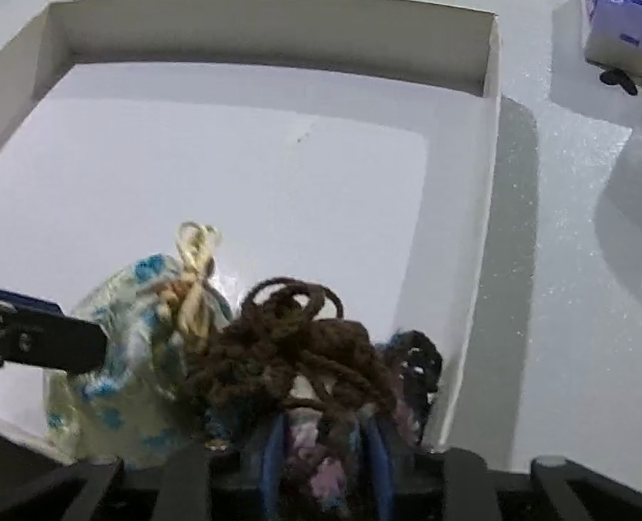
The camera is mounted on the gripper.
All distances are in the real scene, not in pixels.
Say how far point (103, 428) is from point (169, 134).

~18.6 cm

At which pixel can you see a flowered pouch, and how far away, in centimetres?

(134, 364), 16.2 cm

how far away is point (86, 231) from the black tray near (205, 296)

no black tray in view

